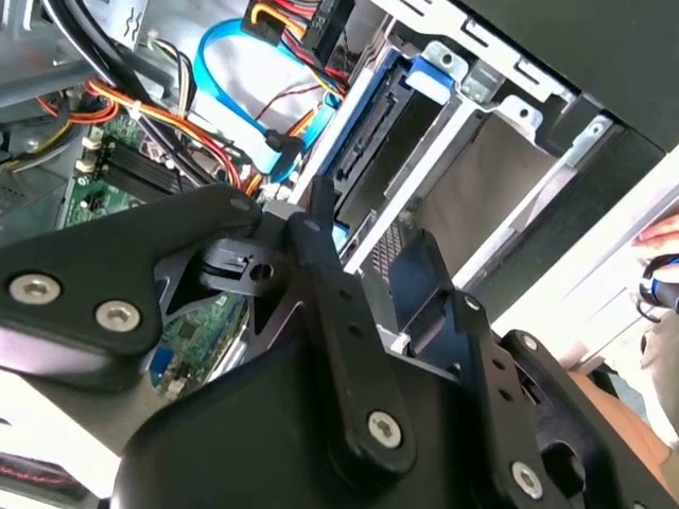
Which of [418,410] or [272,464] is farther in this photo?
[418,410]

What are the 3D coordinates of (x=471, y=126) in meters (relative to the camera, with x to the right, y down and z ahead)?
(0.097, -0.092, 0.306)

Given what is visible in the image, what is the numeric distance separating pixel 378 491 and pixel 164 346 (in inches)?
15.99

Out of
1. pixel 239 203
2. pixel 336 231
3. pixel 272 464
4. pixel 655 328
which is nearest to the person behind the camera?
pixel 272 464

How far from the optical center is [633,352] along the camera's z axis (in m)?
0.615

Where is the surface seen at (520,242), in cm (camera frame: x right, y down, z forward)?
(7.2, -0.4, 16.6)

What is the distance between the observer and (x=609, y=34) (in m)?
0.127

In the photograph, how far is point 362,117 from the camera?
0.172 meters

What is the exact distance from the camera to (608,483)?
0.081 meters

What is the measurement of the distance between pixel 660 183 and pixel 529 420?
34.3cm

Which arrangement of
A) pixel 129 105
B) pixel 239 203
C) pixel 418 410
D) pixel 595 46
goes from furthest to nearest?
pixel 129 105
pixel 595 46
pixel 239 203
pixel 418 410

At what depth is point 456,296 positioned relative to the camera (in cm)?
11.9

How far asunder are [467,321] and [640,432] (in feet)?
1.325

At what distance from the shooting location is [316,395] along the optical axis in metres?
0.073

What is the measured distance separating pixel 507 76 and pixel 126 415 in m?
0.145

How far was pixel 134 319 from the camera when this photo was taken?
0.066 metres

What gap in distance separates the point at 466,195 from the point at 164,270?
22.1 cm

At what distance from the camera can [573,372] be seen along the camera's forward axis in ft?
1.411

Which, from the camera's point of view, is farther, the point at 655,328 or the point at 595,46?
the point at 655,328

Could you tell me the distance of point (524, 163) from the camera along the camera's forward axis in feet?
0.656

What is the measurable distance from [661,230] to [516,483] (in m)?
0.359

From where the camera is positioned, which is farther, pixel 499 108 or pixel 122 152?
pixel 122 152

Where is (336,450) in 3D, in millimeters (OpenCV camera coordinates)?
(0, 30, 62)
